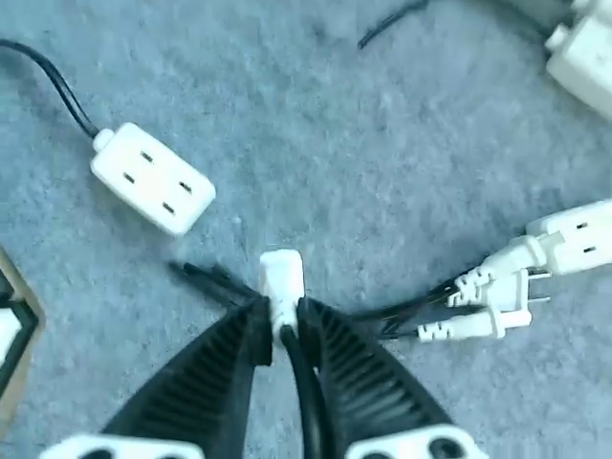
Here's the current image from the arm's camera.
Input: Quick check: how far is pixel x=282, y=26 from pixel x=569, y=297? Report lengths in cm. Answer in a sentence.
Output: I'd say 20.1 cm.
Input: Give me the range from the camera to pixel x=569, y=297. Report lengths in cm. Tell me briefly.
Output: Roughly 22.2 cm from the viewpoint.
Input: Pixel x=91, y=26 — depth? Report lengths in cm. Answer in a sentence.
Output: Pixel x=91, y=26 sits about 21.1 cm away.
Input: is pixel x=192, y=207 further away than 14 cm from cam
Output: Yep.
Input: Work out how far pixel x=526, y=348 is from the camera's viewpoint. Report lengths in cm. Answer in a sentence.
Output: The depth is 21.8 cm.
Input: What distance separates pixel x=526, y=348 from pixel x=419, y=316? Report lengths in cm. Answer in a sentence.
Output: They're about 5.7 cm apart.
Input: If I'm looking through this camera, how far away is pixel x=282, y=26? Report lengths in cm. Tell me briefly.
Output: 21.9 cm, roughly.
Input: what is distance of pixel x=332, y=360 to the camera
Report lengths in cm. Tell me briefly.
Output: Around 9.9 cm.
